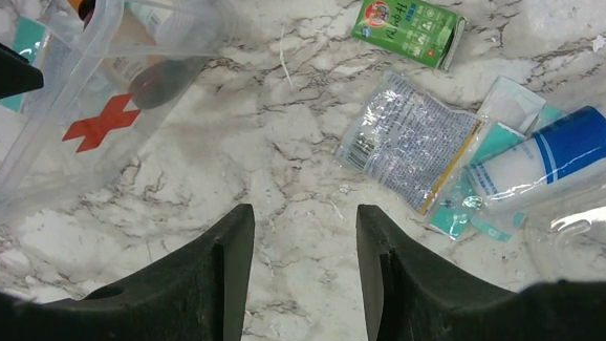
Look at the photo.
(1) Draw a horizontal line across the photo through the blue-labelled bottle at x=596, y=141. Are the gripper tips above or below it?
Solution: below
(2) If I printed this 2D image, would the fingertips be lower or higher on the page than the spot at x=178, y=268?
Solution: higher
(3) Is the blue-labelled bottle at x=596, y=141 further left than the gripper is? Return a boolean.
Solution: false
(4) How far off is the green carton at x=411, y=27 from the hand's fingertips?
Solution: ~14.3cm
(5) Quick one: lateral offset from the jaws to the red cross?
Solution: left by 13.5cm
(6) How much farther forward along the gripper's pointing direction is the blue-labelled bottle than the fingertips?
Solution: ~5.8cm
